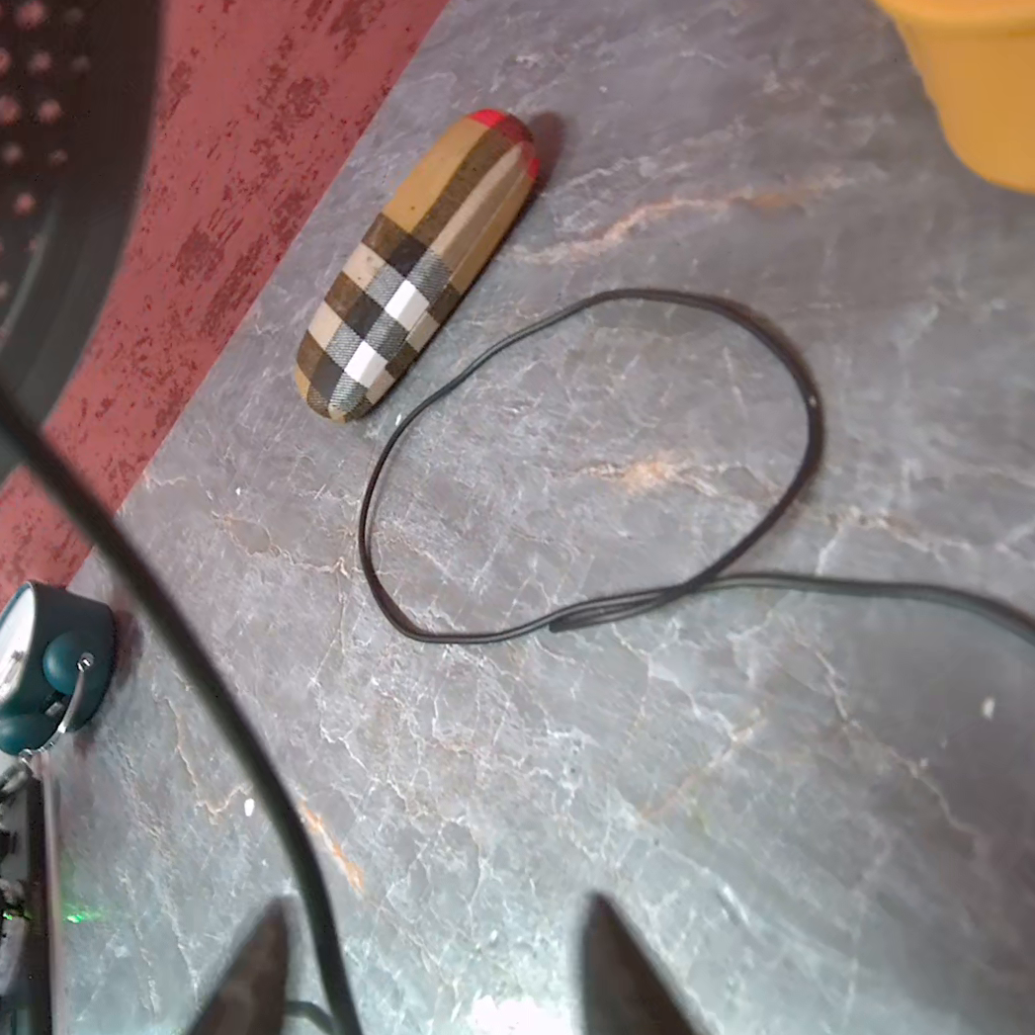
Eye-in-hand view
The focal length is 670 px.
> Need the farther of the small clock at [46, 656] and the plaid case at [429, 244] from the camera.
The small clock is the farther one.
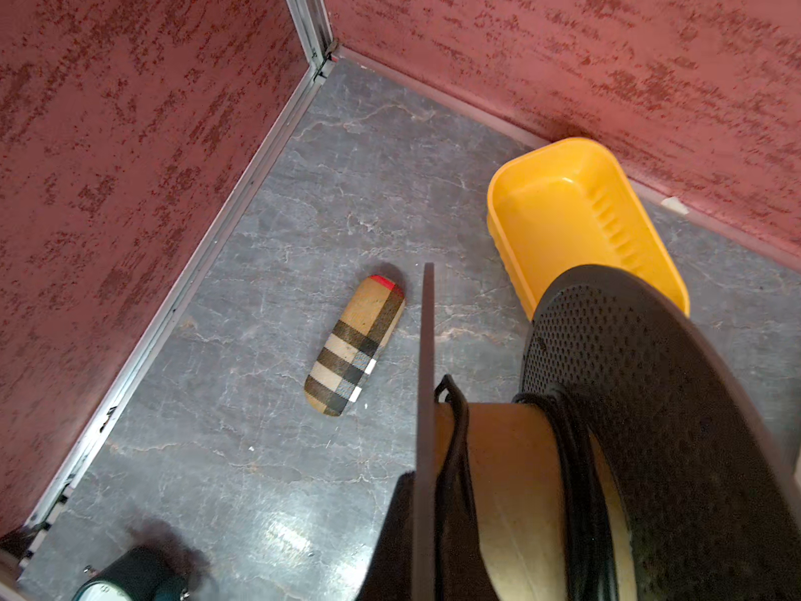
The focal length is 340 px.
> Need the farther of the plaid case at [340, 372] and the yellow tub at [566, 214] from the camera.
The yellow tub is the farther one.
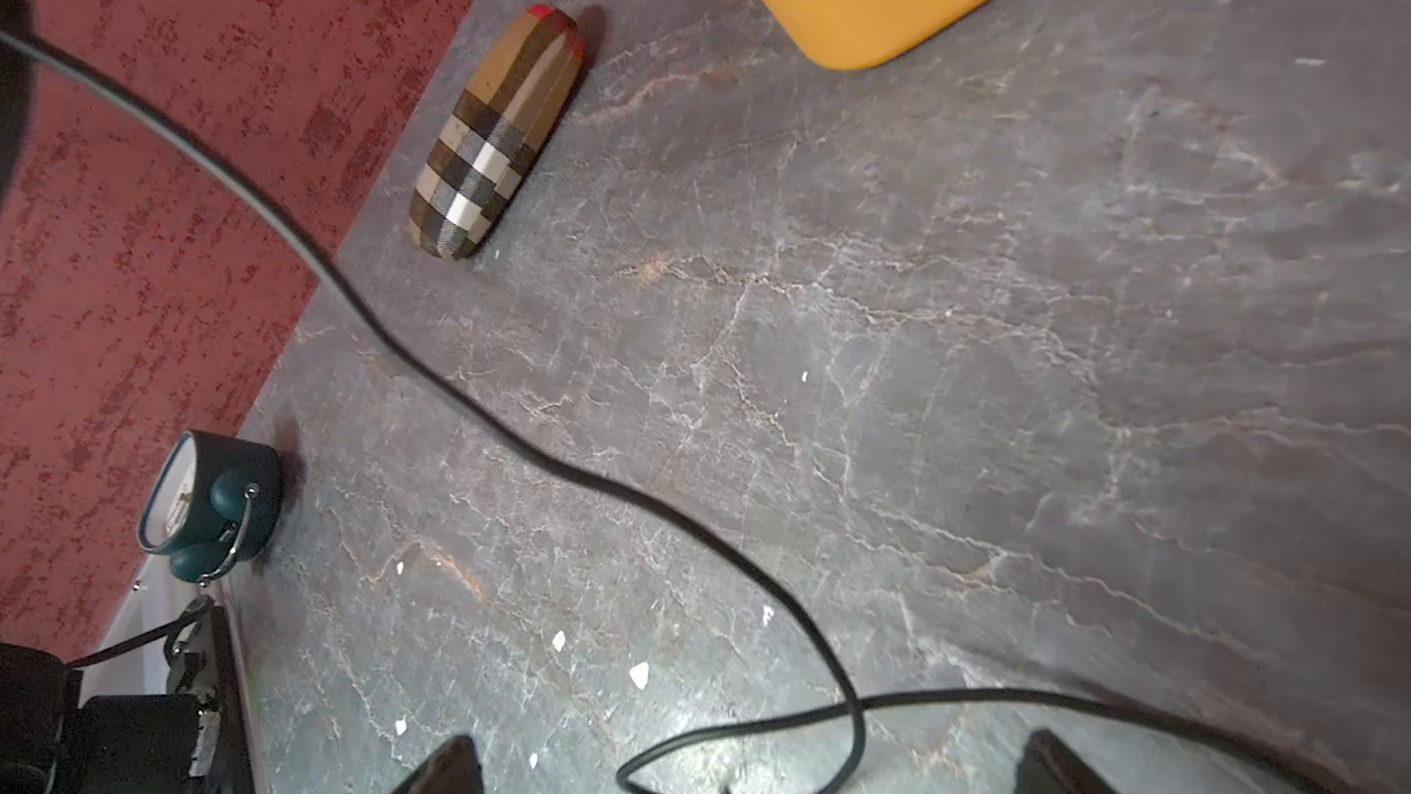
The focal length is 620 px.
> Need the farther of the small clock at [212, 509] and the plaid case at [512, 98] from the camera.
The small clock is the farther one.
